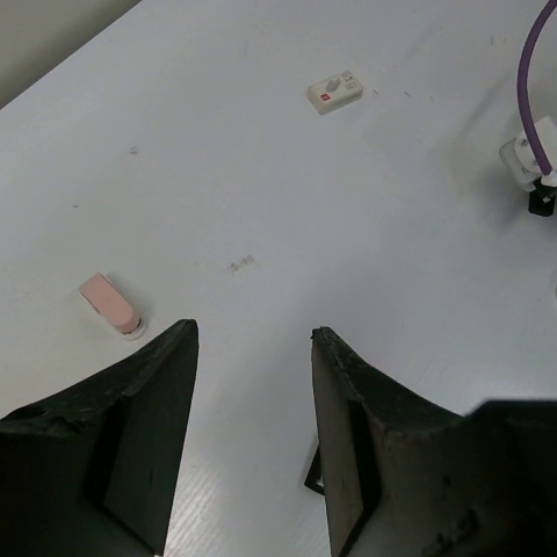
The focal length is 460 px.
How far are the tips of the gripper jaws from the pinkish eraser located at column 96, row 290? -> Roughly 27.4 centimeters
